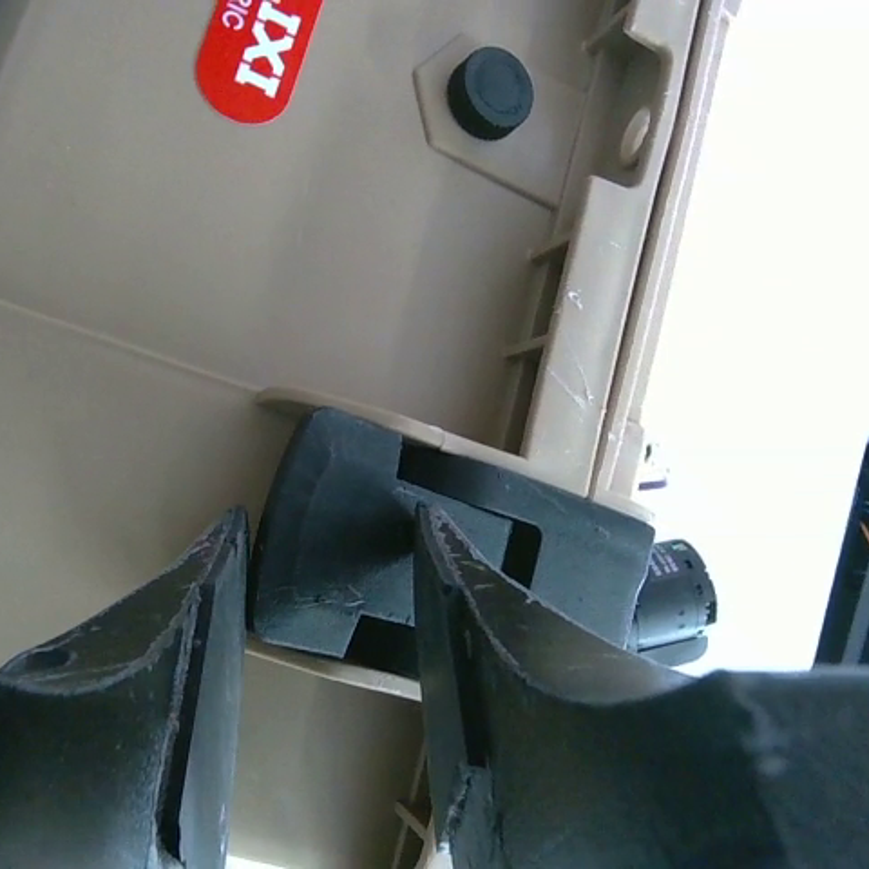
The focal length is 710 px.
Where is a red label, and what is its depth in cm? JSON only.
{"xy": [256, 40], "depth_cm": 17.3}
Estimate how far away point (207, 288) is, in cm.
16.8
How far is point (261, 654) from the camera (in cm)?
14.7
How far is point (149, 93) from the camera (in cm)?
16.6
